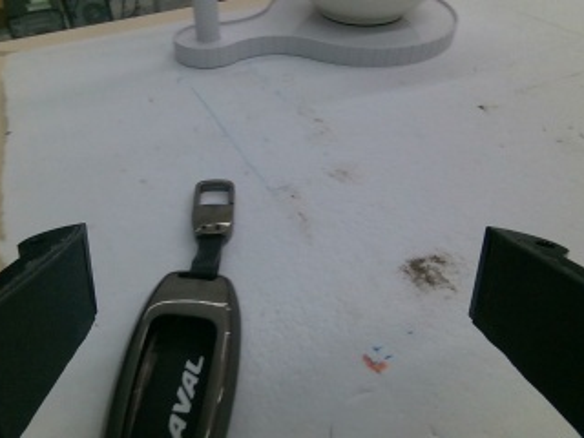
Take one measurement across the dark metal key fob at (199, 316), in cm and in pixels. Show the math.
Actual size ≈ 3.6 cm
Endpoints: (146, 304), (239, 325)
Size in pixels = √((239 - 146)² + (325 - 304)²) = 95 px
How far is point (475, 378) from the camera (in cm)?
14.6
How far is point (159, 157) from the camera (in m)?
0.241
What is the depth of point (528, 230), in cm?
19.4
